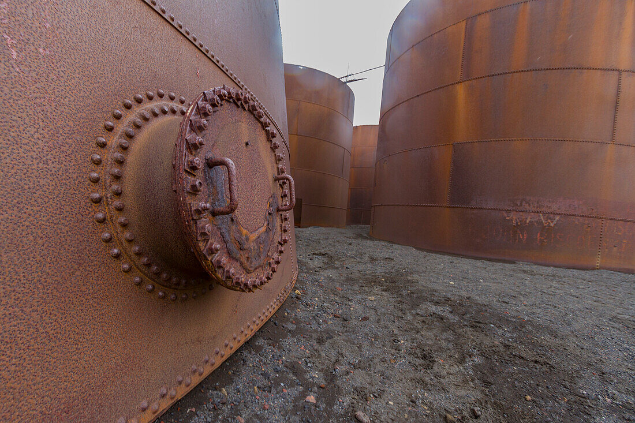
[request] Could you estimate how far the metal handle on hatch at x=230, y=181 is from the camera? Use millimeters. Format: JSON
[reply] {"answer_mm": 1011}
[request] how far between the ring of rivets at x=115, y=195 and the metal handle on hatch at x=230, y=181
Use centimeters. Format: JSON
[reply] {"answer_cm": 36.6}
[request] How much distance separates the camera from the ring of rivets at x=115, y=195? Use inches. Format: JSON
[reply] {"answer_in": 40.1}
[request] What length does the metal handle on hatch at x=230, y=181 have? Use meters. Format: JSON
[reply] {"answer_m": 0.180}
